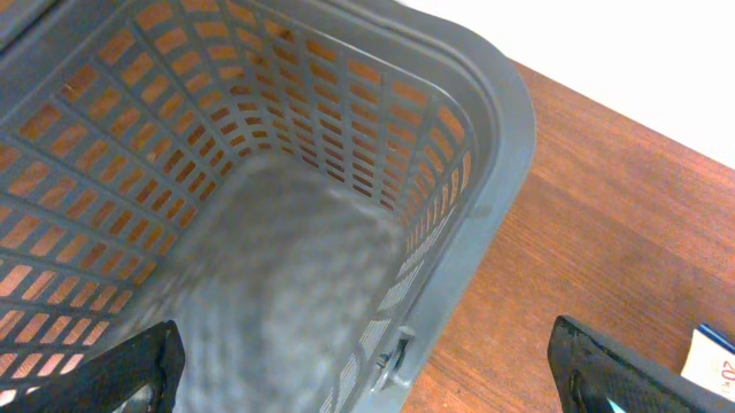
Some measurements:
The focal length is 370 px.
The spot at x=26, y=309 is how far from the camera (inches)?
It's 11.6 inches away.
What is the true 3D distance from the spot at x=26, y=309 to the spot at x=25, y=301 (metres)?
0.007 metres
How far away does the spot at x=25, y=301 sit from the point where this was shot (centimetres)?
The camera is 29.1 centimetres from the spot at x=25, y=301.
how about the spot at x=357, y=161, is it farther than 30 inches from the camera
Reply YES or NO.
NO.
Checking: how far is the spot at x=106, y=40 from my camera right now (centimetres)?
25.0 centimetres, roughly.
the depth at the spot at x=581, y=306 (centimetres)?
I'd say 42.2 centimetres.
